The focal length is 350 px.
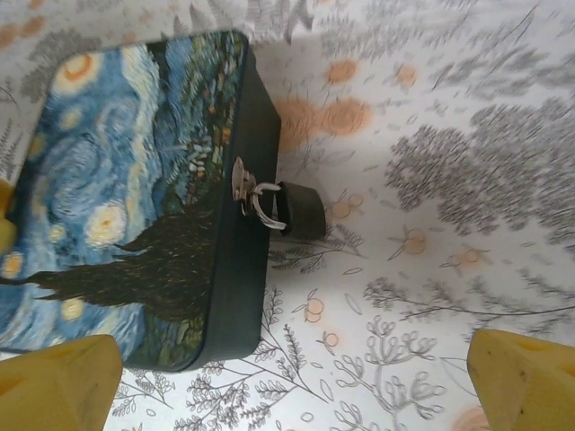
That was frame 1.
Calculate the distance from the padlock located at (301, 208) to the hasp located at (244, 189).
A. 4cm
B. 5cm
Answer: A.
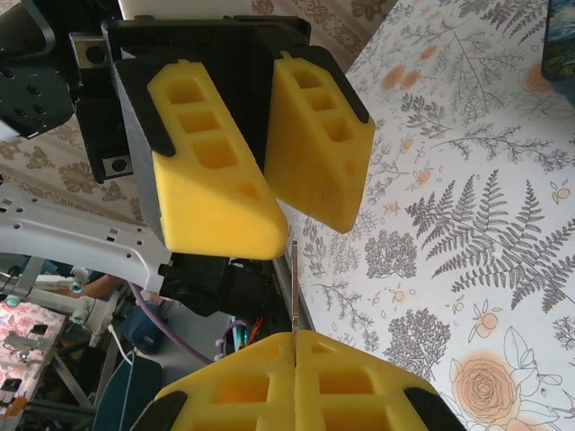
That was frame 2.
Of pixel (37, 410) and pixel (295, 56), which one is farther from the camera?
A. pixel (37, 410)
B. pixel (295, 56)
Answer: A.
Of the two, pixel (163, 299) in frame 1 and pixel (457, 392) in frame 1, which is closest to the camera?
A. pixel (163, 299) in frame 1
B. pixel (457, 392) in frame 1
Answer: A.
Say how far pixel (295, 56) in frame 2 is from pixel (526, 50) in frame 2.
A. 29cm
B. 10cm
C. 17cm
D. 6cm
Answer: A.
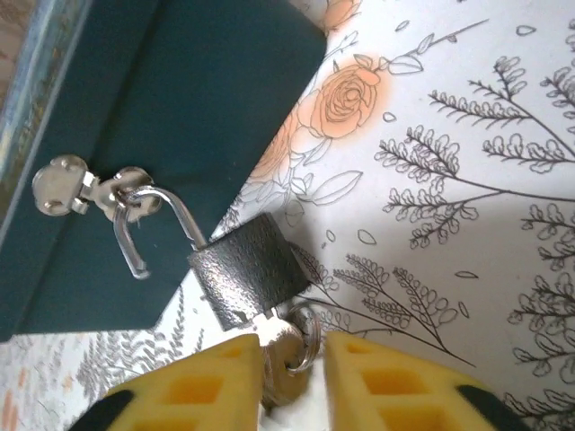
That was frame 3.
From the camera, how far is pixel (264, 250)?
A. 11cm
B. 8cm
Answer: A.
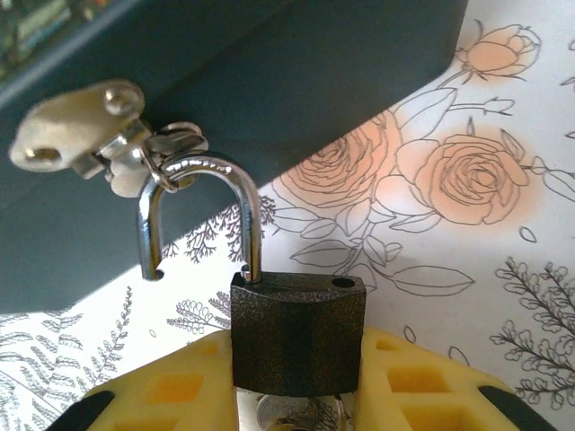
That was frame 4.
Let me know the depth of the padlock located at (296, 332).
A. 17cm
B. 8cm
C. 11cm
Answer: B.
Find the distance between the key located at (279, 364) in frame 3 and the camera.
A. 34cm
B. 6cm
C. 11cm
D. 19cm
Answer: C.
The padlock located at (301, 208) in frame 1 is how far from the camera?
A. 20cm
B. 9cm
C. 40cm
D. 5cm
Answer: A.
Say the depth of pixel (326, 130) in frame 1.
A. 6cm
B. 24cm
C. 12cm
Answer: B.
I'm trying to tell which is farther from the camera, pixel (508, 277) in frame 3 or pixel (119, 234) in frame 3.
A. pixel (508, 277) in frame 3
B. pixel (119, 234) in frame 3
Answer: B.
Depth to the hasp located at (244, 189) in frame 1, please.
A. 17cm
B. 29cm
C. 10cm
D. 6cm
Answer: A.
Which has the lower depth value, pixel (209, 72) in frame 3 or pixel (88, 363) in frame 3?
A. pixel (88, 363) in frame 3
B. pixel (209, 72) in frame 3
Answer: B.
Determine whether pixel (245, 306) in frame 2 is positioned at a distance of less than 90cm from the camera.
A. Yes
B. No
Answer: A.
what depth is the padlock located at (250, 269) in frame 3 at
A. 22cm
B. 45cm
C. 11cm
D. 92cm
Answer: C.
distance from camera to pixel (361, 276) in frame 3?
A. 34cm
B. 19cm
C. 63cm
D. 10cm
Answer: D.
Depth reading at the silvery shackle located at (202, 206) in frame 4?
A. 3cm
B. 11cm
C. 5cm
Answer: B.
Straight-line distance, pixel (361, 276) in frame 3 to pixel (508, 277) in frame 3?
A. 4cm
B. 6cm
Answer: A.
